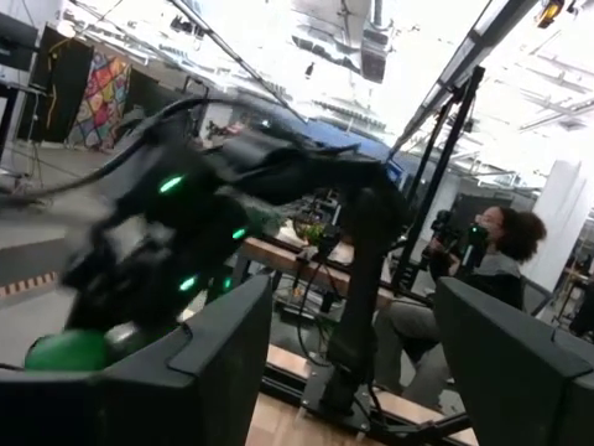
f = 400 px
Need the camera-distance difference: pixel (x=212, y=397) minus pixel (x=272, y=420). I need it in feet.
About -1.9 feet.

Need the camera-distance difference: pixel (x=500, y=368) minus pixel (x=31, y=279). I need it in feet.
About -8.5 feet.

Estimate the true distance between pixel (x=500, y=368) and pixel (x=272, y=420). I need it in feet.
About 2.2 feet.

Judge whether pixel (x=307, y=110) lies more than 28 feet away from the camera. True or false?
False.

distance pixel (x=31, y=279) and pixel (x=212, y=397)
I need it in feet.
About 10.3 feet.

